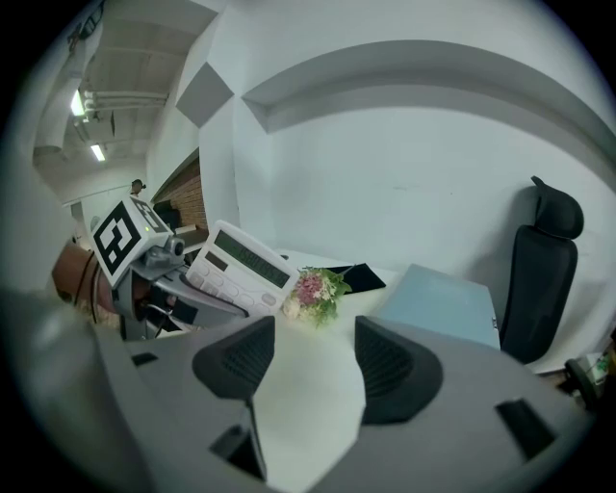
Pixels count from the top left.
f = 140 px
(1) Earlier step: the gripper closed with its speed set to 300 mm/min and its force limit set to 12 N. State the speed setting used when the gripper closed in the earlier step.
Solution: 300 mm/min
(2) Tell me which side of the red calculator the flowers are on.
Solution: The calculator is white; the flowers are on its right.
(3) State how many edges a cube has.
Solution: A cube has 12 edges.
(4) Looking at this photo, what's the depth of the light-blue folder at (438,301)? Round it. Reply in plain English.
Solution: Somewhere near 24 centimetres.
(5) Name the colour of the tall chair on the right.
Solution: Black
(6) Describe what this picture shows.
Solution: A fisheye view past two dark gripper fingers shows a white table with a calculator, a bunch of flowers and a light-blue flat item, with a black chair by a white wall and another device with a black-and-white marker on the left.
